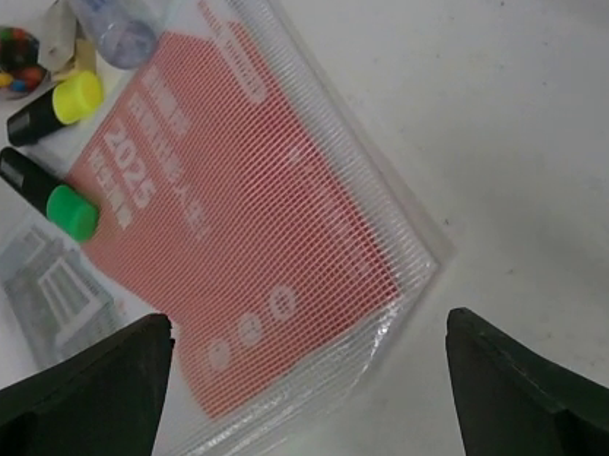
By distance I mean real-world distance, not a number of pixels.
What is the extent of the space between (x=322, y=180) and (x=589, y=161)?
0.380 ft

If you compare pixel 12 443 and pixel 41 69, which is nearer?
pixel 12 443

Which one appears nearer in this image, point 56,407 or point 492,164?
point 56,407

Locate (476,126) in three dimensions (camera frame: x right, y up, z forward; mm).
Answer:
(68, 40, 228)

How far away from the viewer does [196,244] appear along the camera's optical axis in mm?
325

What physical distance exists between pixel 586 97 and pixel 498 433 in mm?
147

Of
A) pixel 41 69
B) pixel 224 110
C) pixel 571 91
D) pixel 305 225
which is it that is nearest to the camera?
pixel 571 91

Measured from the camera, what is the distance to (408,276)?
24.5 centimetres

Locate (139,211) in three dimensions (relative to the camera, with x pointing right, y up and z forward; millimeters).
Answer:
(-100, 10, 356)

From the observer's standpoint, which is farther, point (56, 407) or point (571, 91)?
point (571, 91)

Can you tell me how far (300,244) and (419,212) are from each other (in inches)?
2.52

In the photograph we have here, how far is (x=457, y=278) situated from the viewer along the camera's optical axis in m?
0.232

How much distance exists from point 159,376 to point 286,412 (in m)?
0.160

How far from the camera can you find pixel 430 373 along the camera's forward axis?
0.240m

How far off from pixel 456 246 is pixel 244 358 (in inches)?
5.20

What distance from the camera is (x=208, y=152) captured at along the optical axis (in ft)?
1.036

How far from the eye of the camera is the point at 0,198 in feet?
1.508

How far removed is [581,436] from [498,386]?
0.033 m

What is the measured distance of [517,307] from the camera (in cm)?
21.7

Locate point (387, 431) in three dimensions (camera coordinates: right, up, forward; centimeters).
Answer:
(3.7, -9.1, 25.2)

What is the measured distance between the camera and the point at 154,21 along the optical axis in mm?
343

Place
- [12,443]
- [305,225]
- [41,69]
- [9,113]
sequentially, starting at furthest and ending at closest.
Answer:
[9,113] → [41,69] → [305,225] → [12,443]

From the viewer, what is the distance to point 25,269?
435mm
